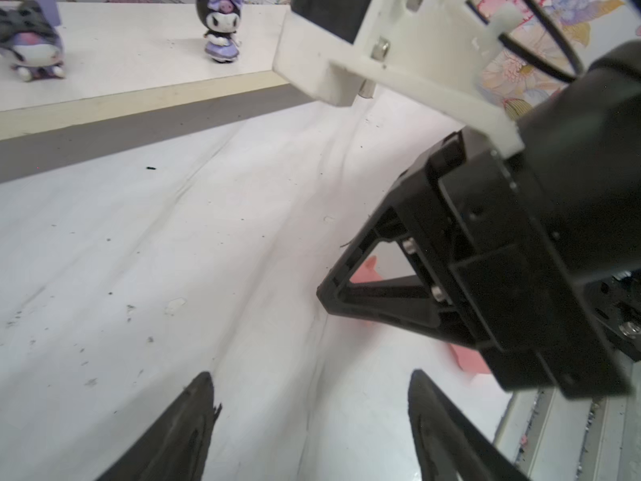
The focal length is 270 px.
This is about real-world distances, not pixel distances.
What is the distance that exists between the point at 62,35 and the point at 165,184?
148 millimetres

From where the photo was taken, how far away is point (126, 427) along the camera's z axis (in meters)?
0.131

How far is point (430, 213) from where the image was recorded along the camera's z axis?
0.093 meters

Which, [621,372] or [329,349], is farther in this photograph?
[329,349]

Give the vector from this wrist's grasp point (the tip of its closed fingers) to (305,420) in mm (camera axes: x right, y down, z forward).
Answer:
(-5, 43, 54)

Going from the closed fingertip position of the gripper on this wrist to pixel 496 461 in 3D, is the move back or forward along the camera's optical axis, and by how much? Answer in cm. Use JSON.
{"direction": "back", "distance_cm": 3.4}

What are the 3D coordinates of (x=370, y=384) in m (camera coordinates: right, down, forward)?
(0.030, 0.082, 0.168)

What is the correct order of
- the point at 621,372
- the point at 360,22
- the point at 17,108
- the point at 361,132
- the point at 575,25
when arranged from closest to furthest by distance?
the point at 621,372
the point at 360,22
the point at 17,108
the point at 361,132
the point at 575,25

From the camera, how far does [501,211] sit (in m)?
0.062

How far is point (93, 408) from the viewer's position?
0.132 metres

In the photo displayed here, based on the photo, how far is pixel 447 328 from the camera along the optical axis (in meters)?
0.110

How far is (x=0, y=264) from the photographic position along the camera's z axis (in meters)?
0.163

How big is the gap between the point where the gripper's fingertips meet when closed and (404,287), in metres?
0.067

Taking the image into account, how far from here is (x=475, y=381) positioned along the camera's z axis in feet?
0.603

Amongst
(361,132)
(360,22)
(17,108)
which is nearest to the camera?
(360,22)

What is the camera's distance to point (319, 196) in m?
0.263

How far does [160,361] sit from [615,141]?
0.667 feet

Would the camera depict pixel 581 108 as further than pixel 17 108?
No

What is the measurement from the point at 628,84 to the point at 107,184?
295 millimetres

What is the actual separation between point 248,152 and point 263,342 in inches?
7.44

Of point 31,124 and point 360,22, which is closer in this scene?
point 360,22

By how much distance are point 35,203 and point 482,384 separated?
1.111 ft

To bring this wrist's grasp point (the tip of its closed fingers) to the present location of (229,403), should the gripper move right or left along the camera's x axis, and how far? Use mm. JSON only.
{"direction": "left", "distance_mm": 46}

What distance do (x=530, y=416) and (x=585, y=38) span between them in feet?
1.827

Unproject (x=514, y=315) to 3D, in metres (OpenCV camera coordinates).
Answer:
(0.048, 0.017, 0.069)

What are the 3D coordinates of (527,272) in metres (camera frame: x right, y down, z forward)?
(0.048, 0.007, 0.064)

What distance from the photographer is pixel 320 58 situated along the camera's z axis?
0.315 ft
